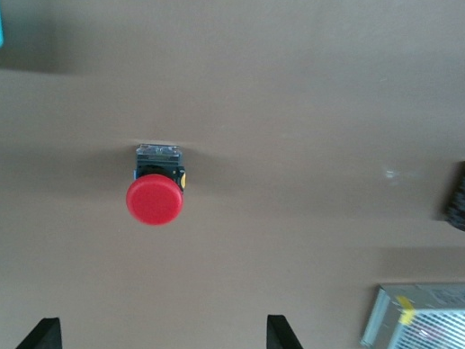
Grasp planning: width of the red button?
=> Just about 39 mm.
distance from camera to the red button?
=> I'd say 243 mm.
